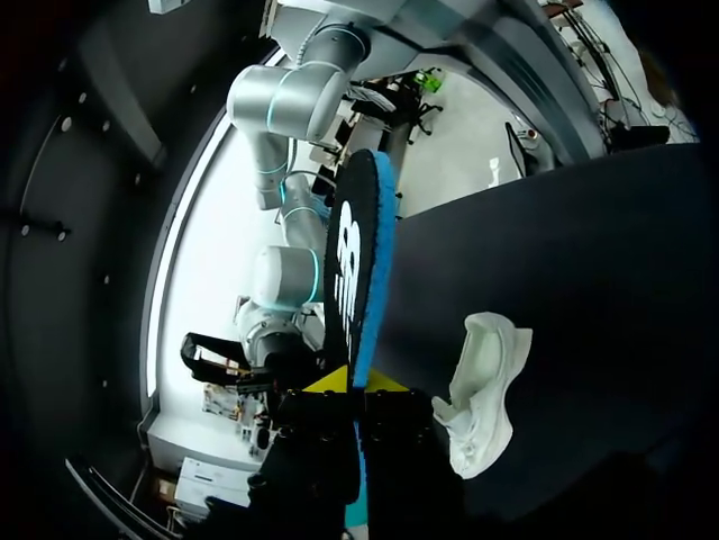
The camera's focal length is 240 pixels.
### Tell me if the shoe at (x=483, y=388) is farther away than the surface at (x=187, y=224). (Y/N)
N

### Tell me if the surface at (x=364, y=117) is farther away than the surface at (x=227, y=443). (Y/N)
Y

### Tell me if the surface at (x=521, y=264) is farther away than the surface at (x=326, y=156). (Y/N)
N

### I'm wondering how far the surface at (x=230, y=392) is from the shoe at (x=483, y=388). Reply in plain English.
Straight-line distance, the shoe at (x=483, y=388) to the surface at (x=230, y=392): 3.52 m.

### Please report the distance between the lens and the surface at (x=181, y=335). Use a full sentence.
Measured from the camera, the surface at (x=181, y=335) is 2.52 m away.

